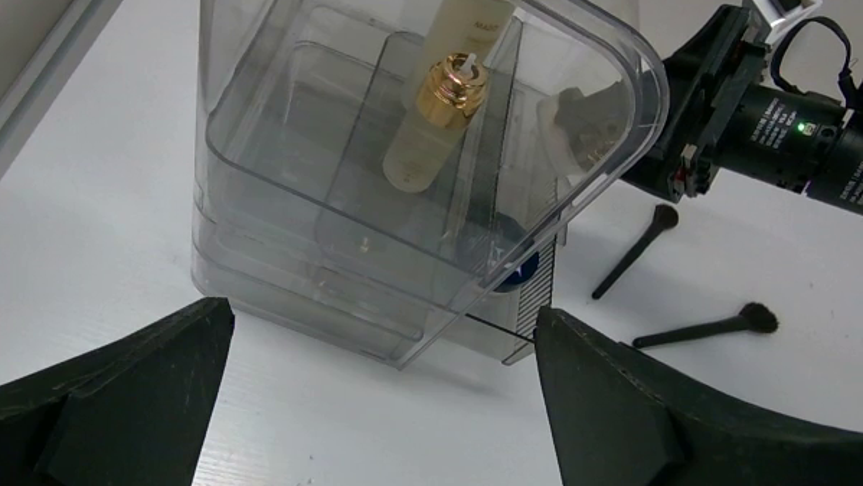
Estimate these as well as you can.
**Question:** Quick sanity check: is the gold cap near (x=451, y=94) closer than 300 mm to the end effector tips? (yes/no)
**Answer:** Yes.

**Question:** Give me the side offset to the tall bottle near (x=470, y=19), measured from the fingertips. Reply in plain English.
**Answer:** Roughly 45 mm right.

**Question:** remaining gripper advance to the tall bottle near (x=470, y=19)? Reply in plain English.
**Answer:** Roughly 244 mm ahead of the tips.

